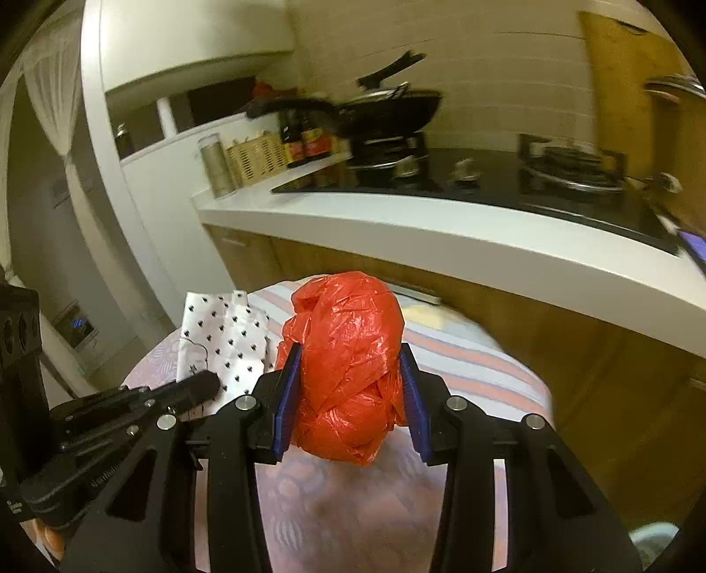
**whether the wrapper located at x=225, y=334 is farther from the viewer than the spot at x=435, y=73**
No

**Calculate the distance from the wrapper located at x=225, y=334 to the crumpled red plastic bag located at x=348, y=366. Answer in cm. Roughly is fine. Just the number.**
9

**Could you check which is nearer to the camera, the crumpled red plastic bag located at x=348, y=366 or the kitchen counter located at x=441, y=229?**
crumpled red plastic bag

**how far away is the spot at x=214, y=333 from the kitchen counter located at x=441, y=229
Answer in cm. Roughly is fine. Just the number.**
22

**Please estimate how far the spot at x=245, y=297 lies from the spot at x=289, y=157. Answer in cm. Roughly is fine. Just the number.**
81

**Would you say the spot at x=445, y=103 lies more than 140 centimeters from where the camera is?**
No

